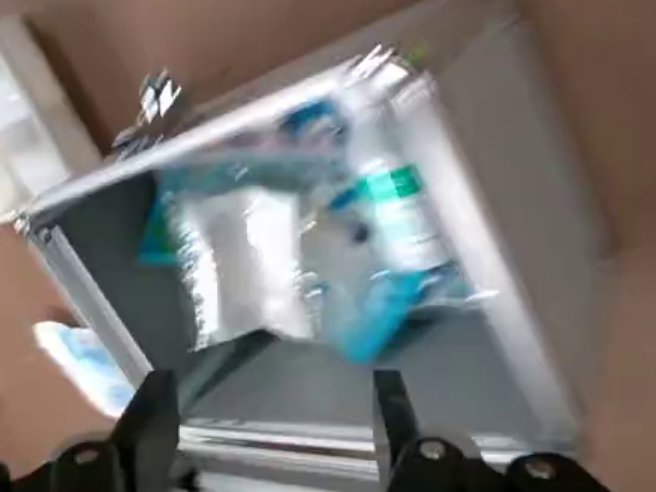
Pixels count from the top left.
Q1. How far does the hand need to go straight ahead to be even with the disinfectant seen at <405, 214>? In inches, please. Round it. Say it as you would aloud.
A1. four inches

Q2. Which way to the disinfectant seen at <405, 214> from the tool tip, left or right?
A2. right

